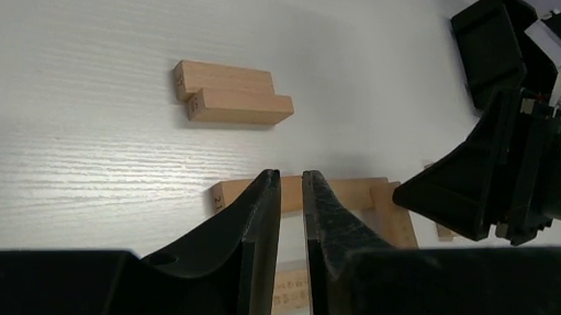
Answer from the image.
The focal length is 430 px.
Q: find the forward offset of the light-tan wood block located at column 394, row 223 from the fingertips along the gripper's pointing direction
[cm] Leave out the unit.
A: 7.8
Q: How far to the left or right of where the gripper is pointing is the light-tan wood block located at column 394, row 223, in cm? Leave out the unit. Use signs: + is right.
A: 7.8
